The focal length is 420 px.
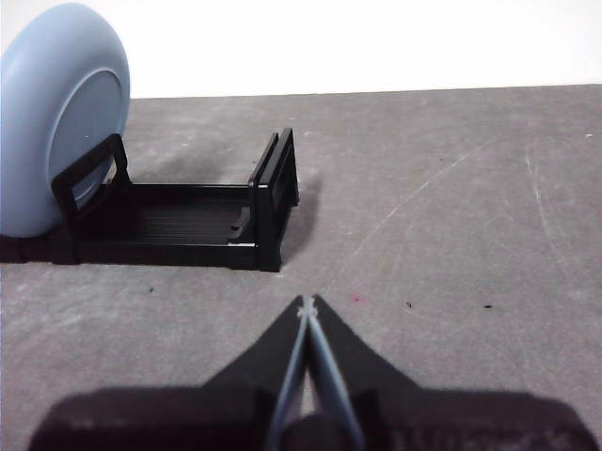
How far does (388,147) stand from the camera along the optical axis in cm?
53.8

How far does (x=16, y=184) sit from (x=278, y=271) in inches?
7.77

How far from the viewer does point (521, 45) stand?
0.697 metres

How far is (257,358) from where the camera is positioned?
0.089 m

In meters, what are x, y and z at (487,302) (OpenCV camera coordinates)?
(0.127, 0.055, 0.301)

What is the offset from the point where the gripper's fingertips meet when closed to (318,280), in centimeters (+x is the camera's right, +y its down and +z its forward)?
(0.8, 1.8, 19.8)

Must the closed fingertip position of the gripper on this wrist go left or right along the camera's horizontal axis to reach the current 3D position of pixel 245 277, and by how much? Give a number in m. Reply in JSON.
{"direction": "left", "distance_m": 0.050}

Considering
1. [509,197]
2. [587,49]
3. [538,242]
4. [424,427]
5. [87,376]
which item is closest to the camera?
[424,427]

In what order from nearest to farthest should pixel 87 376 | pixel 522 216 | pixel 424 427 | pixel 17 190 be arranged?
pixel 424 427
pixel 87 376
pixel 17 190
pixel 522 216

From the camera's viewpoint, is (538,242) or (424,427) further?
(538,242)

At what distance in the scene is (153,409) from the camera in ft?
0.176

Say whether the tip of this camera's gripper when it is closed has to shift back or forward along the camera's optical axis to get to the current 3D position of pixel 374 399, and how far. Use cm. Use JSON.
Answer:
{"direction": "back", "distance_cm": 7.4}

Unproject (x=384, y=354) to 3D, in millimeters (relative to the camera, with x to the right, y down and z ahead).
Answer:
(48, 83, 268)

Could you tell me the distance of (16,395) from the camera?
256 mm

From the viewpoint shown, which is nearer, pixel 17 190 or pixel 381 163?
pixel 17 190

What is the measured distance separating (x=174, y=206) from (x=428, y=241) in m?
0.251

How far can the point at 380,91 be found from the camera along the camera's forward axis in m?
0.747

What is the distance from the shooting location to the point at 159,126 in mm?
658

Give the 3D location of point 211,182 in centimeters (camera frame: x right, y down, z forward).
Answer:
(-11.2, -4.8, 48.7)

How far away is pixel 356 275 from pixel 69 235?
9.40 inches

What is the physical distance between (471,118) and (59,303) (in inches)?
21.53

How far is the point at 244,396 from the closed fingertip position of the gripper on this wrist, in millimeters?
78

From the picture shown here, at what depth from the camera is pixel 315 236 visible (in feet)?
1.255

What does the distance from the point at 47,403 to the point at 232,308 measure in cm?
12.3

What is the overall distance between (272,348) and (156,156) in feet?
1.697

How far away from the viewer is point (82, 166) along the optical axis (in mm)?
361

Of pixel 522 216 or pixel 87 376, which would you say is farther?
pixel 522 216
